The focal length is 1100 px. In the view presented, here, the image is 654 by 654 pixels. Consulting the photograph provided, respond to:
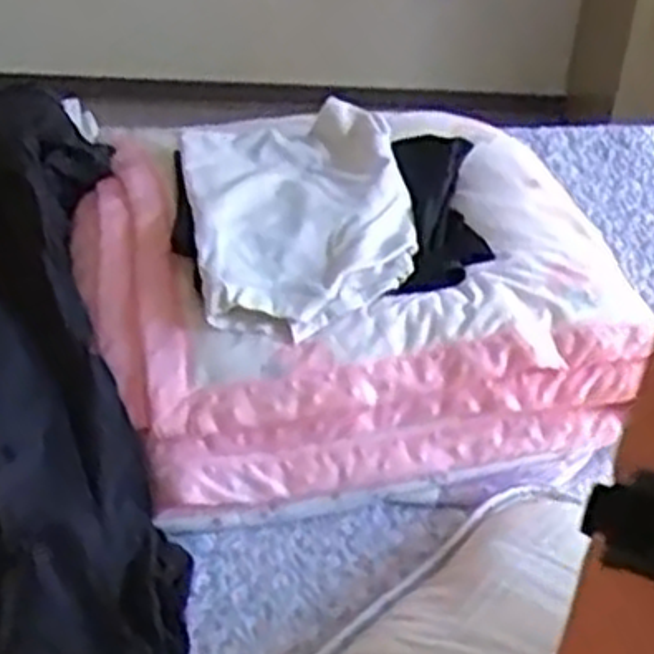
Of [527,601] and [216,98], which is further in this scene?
[216,98]

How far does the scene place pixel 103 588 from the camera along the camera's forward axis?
771 mm

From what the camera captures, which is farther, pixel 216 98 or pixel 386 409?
pixel 216 98

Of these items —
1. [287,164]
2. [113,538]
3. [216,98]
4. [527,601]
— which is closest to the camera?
[527,601]

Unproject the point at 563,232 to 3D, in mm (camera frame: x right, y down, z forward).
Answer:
(215, -86, 990)

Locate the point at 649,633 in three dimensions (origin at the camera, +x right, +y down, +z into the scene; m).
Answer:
(0.114, 0.108, 0.384)

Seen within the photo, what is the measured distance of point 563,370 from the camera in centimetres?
86.9

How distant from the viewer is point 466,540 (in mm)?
800

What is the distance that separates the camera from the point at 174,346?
87.2 cm

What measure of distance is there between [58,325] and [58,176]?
0.685 feet

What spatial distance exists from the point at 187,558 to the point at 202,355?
158mm

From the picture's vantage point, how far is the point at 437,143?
111.1 centimetres

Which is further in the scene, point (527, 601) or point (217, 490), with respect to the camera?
point (217, 490)

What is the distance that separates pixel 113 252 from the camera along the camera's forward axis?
0.921m

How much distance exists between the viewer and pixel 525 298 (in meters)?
0.895

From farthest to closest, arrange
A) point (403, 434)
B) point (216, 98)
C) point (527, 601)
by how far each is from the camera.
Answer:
point (216, 98) → point (403, 434) → point (527, 601)

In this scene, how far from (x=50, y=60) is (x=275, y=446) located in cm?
202.2

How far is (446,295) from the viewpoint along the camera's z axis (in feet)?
2.969

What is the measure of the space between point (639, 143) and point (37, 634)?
0.973m

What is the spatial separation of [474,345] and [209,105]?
171.5 centimetres

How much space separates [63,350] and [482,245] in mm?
366

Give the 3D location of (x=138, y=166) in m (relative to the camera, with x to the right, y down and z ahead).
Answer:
(-0.185, -0.158, 1.089)

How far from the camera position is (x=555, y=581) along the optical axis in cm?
70.3
